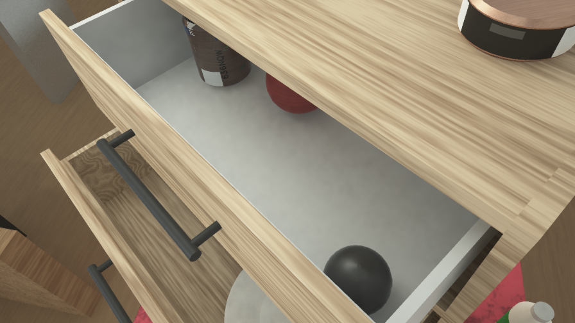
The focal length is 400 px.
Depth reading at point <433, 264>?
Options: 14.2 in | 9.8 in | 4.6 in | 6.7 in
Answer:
14.2 in
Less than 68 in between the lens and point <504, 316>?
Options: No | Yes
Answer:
Yes
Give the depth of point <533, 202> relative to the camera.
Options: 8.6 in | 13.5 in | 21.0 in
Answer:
8.6 in
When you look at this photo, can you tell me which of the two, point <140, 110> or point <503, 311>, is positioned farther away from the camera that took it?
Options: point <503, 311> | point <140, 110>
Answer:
point <503, 311>
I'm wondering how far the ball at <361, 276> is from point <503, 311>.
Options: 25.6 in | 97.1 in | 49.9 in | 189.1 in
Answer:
25.6 in
